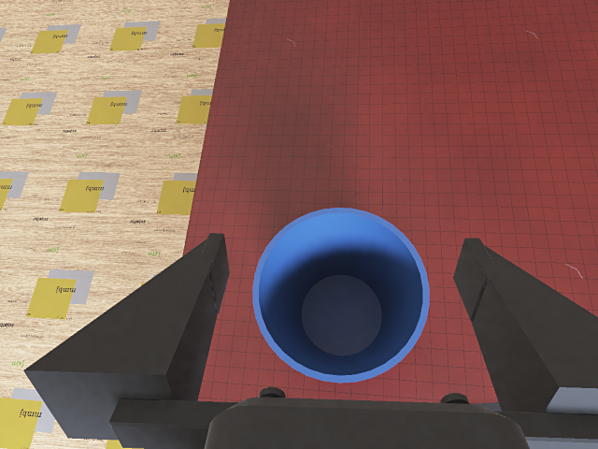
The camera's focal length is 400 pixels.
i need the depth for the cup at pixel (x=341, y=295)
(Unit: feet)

0.9

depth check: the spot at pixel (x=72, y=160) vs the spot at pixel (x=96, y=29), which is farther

spot at pixel (x=96, y=29)

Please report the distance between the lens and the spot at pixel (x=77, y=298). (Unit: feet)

4.1

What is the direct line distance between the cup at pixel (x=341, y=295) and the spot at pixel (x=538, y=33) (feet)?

0.9

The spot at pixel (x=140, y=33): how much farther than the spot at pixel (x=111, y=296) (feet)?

1.3

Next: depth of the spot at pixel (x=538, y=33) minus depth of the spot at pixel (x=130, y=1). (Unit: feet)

-4.6

